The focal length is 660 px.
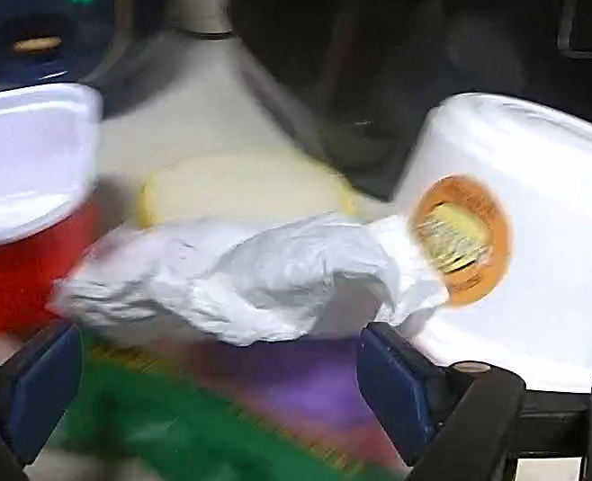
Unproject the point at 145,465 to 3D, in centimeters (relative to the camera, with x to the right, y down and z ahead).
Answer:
(-4.5, 7.0, 19.6)

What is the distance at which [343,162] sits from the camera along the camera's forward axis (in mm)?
374

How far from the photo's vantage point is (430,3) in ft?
0.978

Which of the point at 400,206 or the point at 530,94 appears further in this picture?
the point at 530,94

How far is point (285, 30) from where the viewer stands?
0.373 m

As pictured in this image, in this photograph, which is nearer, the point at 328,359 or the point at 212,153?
the point at 328,359

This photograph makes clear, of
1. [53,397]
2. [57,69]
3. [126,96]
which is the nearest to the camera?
[53,397]

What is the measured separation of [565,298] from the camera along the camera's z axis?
0.724ft

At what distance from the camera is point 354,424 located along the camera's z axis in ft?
0.691

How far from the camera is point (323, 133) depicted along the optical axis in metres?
0.366

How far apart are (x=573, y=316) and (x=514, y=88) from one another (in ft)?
0.451

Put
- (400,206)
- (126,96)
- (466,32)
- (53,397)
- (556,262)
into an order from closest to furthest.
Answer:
(53,397) < (556,262) < (400,206) < (466,32) < (126,96)

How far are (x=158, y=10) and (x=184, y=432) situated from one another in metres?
0.299

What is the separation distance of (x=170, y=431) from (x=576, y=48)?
26.2 cm

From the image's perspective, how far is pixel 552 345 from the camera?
22.6 cm

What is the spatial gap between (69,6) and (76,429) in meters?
0.246

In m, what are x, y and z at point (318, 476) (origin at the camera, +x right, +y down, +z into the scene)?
(0.008, 0.071, 0.193)

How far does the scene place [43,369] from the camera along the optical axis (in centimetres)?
10.4

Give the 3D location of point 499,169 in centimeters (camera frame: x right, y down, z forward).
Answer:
(7.2, -2.3, 22.6)

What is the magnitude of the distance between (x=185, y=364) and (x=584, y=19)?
9.83 inches

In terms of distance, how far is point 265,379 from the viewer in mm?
223

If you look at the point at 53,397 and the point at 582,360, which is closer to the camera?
the point at 53,397

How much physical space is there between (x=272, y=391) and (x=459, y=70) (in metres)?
0.182
